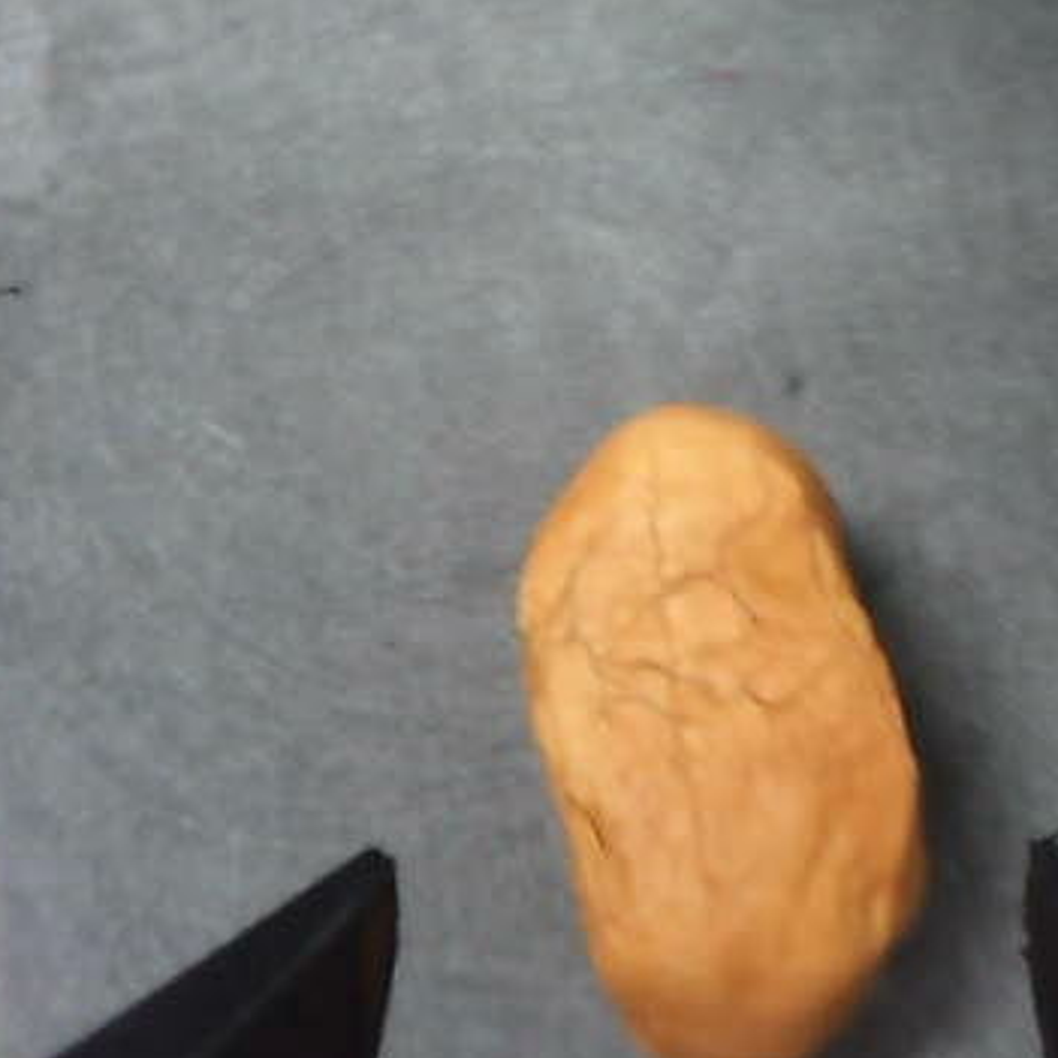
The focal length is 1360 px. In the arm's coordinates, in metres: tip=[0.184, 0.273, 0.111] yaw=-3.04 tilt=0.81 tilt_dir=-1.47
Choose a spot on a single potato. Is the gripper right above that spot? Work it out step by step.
Single potato: at (721, 727)
Going straight down, the gripper lands at: (712, 969)
Error right in the picture ≈ 0.001 m
Error up in the picture ≈ 0.029 m
Picture right, in the arm's axes = (cos(yaw), sin(yaw)) = (cos(-3.04), sin(-3.04)) = (-0.995, -0.101)
Picture up, in the arm's axes = (-sin(yaw), cos(yaw)) = (0.101, -0.995)
Move = error right * picture right + error up * picture up = 0.001 * (-0.995, -0.101) + 0.029 * (0.101, -0.995) = (0.002, -0.029) m
Target = tip + move = (0.184, 0.273) + (0.002, -0.029) = (0.186, 0.244) m
Length of the move = sqrt(0.002^2 + (-0.029)^2) = 0.029 m
Lined up (within 0.02 m)? 0.029 >= 0.02, so no
